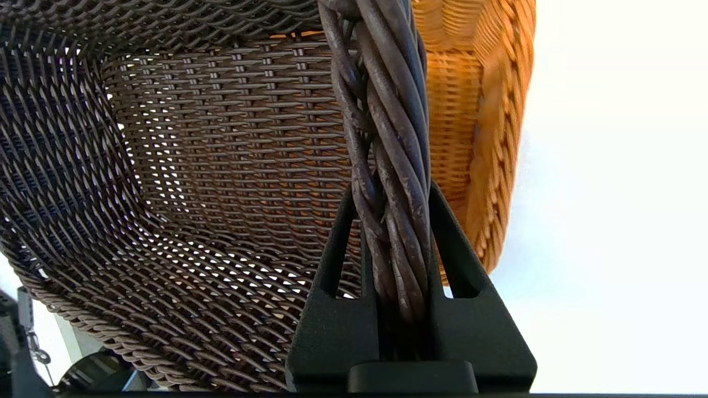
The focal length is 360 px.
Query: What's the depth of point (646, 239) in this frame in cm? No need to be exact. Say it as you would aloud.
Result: Twenty-seven centimetres.
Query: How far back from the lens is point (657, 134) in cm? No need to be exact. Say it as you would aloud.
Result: Twenty-six centimetres.
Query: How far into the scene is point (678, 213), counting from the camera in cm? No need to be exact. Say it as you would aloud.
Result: Twenty-six centimetres.
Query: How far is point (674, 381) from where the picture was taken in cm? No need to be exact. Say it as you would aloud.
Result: Twenty-eight centimetres.
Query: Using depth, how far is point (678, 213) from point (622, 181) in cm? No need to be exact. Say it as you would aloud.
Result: Four centimetres.
